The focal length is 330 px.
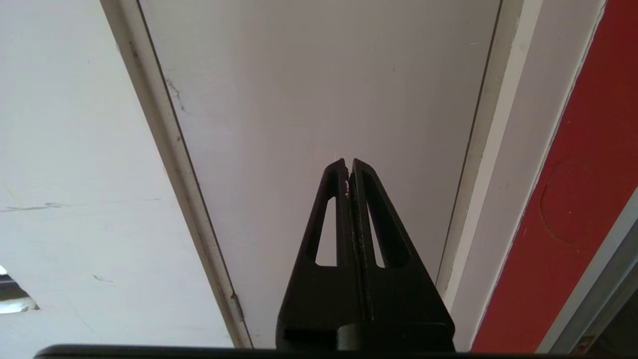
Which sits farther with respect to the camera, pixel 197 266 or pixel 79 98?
pixel 197 266

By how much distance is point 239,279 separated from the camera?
76.9 centimetres

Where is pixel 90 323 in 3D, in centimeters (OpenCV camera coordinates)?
(-56.0, 34.0, 78.0)

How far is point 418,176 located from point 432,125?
0.11 m

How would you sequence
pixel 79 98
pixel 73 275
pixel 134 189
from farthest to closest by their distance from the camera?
pixel 73 275
pixel 134 189
pixel 79 98

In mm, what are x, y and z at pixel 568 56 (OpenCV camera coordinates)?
(364, -189, 471)

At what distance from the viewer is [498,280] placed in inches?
29.19

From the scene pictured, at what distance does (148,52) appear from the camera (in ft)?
1.55

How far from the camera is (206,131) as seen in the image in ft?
1.80

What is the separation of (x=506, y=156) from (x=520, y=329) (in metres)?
0.39

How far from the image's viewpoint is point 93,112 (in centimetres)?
48.9

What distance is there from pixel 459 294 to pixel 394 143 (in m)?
0.46

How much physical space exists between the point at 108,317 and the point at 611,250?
1.00 m

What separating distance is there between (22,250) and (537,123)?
38.65 inches

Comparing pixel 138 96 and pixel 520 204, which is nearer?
pixel 138 96

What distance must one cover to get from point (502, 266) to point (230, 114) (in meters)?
0.66

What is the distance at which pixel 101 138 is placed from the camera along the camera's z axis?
0.52m

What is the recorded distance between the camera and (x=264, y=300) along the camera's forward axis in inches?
32.38

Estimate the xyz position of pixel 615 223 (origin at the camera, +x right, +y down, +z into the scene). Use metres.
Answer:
(0.407, 0.054, 0.444)

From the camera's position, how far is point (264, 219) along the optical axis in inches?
26.30

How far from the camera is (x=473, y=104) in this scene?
1.809 feet

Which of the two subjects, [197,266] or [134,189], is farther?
[197,266]

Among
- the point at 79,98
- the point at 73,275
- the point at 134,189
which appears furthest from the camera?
the point at 73,275
